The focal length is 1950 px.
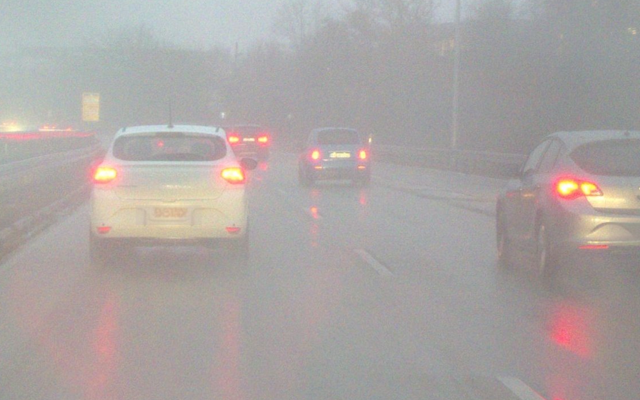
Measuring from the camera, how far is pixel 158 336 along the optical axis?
1965cm

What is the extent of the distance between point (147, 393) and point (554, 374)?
430cm

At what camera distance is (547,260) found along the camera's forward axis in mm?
17931

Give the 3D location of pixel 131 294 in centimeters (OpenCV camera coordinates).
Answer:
(-190, 95, 1971)

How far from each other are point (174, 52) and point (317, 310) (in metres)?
2.96

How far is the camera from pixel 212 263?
19738 mm

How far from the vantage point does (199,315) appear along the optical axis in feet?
64.7

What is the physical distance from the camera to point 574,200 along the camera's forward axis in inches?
704

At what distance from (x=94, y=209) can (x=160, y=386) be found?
1886 mm

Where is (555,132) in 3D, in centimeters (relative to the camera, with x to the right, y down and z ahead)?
(216, -61, 1793)

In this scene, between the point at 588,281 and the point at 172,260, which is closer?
the point at 588,281

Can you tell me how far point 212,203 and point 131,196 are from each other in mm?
820

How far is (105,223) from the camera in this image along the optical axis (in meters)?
19.7

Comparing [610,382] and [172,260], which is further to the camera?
[172,260]

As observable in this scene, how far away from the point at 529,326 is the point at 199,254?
3645 mm

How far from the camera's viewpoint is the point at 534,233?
17922mm

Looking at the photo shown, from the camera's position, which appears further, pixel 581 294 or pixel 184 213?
pixel 184 213

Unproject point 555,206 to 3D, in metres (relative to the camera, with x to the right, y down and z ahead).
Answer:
(2.17, 0.06, 18.10)

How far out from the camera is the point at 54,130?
19.5 m

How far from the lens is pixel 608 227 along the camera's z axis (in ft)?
58.8

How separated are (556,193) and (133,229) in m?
4.43
